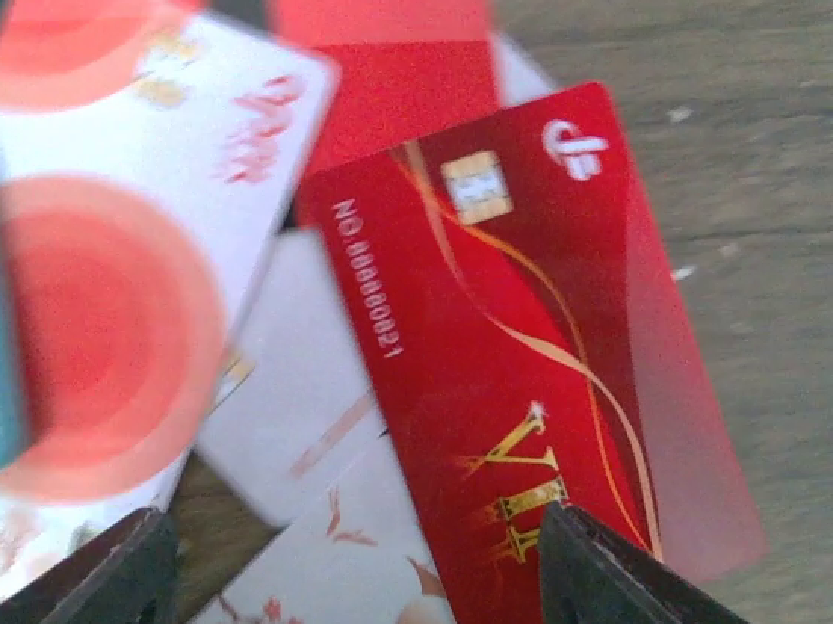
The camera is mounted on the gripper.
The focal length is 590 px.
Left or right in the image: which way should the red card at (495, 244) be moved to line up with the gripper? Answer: Left
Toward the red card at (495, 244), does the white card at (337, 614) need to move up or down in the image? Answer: Up
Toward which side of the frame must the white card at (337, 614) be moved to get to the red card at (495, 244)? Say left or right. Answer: Right
